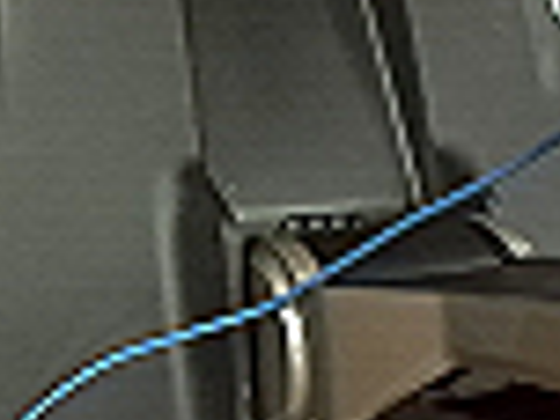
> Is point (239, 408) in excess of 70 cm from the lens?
Nope.
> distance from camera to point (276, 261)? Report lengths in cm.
37.3 cm.
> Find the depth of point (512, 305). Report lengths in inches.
10.2 in.
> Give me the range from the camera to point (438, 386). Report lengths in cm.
30.4 cm.
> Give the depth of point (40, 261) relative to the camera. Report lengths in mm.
390 mm.
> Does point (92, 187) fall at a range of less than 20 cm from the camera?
Nope.
